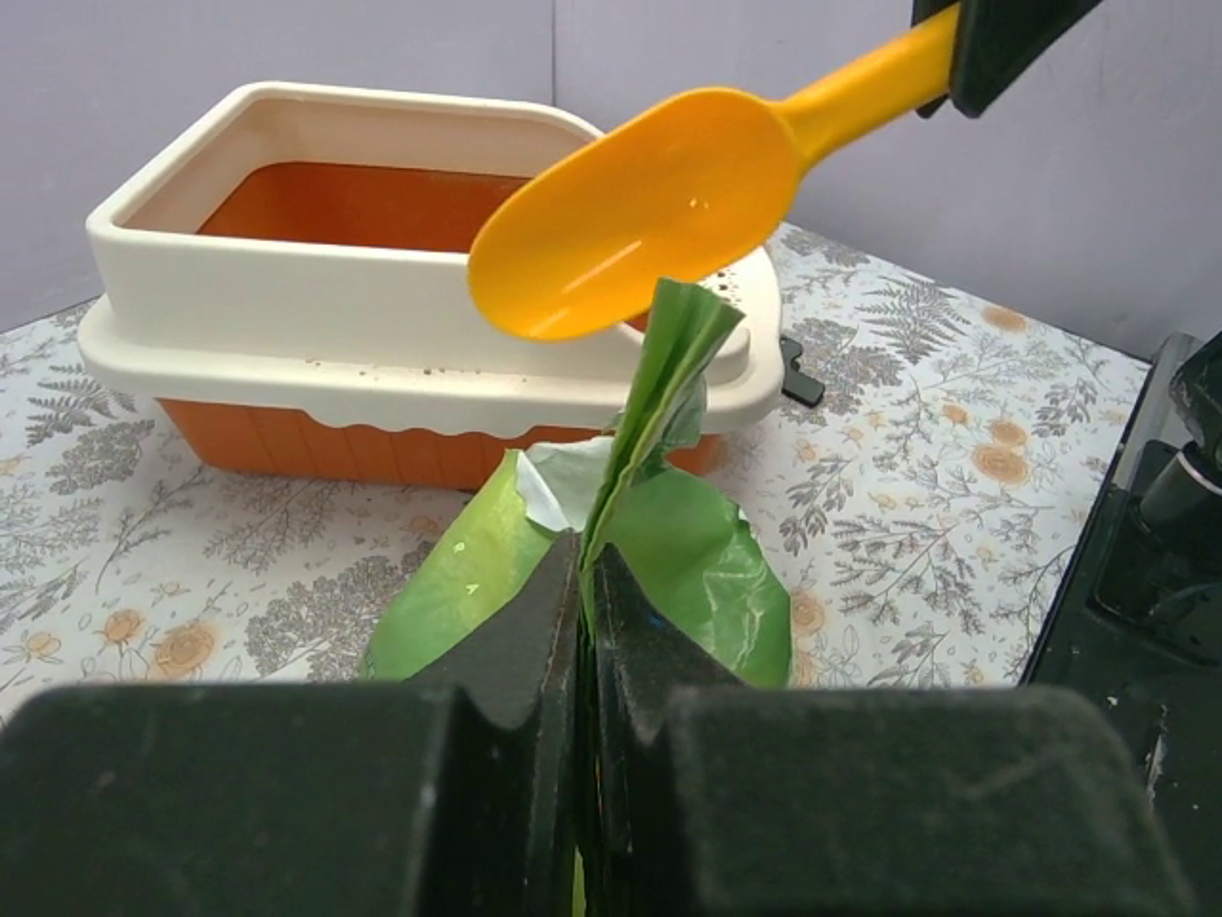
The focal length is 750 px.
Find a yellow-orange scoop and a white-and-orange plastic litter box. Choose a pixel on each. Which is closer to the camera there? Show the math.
Yellow-orange scoop: at (673, 195), depth: about 26.0 cm
White-and-orange plastic litter box: at (287, 304), depth: about 36.6 cm
Depths: 26.0 < 36.6
Closer: yellow-orange scoop
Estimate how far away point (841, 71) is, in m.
0.244
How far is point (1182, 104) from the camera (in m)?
0.589
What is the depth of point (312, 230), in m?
0.581
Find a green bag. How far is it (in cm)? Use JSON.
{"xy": [690, 549], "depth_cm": 18.7}
